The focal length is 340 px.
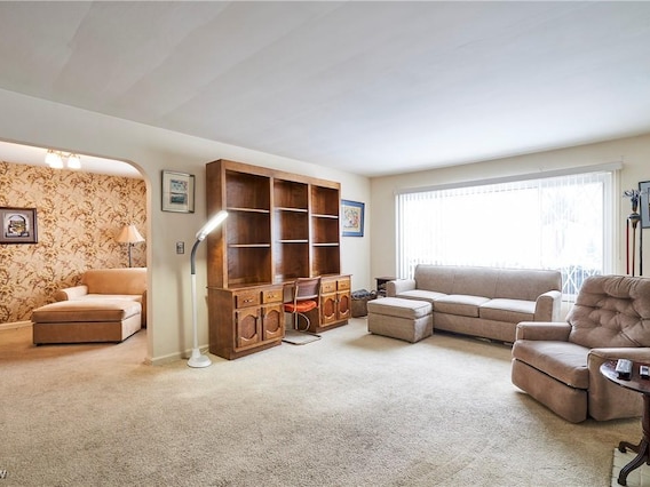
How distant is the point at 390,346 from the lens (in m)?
4.03

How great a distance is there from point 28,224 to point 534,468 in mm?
6531

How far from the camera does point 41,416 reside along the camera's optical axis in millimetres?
2361

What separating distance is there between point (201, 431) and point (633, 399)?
2.83 m

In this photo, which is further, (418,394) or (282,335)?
(282,335)

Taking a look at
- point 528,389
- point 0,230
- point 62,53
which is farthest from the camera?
point 0,230

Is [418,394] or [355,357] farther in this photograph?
[355,357]

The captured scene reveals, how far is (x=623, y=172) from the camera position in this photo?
4.09 meters

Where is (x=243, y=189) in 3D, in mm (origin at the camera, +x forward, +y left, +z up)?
(4229, 1021, 674)

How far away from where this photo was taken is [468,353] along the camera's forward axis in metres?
3.83

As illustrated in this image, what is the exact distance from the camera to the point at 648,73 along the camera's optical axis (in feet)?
8.23

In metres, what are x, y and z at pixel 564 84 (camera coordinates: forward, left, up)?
(2.63, -1.76, 1.18)

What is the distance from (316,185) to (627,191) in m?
3.62

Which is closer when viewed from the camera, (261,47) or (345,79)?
(261,47)

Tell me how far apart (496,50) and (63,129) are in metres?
3.30

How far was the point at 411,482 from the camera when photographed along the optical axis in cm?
177

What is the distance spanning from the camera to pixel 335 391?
282cm

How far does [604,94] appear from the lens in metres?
2.85

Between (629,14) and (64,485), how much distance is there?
12.3 ft

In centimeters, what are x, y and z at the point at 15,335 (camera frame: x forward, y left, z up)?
(449, 421, -125)

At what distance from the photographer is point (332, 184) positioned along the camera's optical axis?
501cm

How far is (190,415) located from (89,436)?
2.00 feet

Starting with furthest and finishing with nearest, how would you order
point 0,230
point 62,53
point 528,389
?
point 0,230, point 528,389, point 62,53
